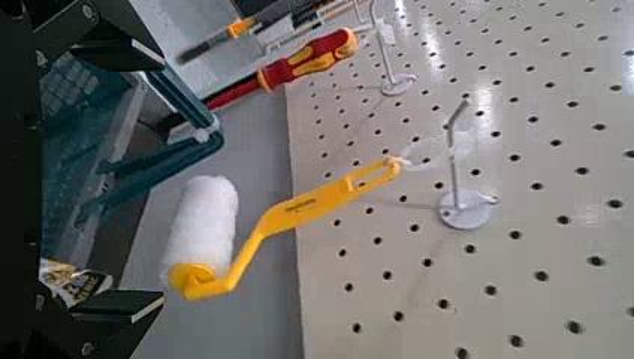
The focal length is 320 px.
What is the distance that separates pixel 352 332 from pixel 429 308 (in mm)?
53

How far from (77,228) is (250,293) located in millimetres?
151

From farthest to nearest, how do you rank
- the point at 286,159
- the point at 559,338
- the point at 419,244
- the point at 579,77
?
1. the point at 286,159
2. the point at 579,77
3. the point at 419,244
4. the point at 559,338

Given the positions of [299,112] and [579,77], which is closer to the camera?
[579,77]

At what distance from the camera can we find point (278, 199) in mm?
367

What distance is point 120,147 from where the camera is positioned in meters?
0.278

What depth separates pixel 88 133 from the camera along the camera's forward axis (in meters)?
0.315

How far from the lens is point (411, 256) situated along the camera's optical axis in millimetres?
228

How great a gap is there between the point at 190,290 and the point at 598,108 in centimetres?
30.6

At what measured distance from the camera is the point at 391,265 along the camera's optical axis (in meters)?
0.230

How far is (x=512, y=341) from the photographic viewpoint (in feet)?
0.579

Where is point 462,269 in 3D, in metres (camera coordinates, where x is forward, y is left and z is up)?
(0.208, -0.093, -0.057)

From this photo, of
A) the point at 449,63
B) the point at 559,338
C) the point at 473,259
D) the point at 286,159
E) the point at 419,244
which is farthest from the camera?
the point at 286,159

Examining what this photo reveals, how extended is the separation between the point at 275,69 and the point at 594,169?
26.9 cm

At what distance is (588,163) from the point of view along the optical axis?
0.215 metres

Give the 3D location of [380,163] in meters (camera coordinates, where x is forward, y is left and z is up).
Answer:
(0.194, -0.037, 0.011)

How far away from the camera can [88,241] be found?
8.74 inches

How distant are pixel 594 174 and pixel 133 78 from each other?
40.4 centimetres

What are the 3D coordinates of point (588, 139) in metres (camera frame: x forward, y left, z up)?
(0.225, -0.189, 0.029)

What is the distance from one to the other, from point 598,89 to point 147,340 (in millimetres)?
459

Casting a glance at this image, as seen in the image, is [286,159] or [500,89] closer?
[500,89]

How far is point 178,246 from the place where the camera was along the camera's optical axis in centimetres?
19.1
